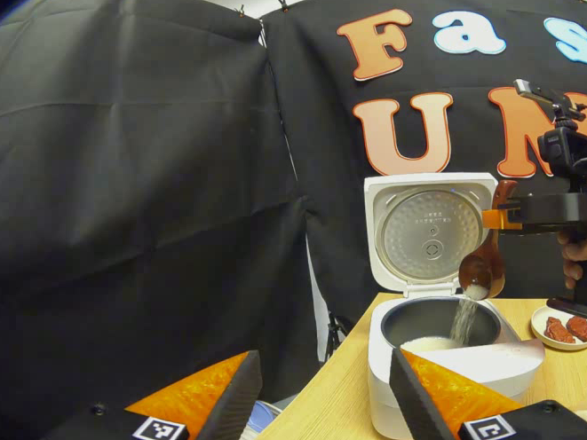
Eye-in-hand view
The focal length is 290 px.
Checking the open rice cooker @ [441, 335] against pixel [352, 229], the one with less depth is the open rice cooker @ [441, 335].
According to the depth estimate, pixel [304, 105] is 97.5 cm from the camera.
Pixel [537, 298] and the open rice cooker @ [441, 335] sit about 46.8 cm from each other.
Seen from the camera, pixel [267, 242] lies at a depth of 91.1 cm.
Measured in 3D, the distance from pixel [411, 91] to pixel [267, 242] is 71.9 cm.
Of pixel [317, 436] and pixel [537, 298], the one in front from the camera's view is pixel [317, 436].
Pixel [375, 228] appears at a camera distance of 48.0 cm.
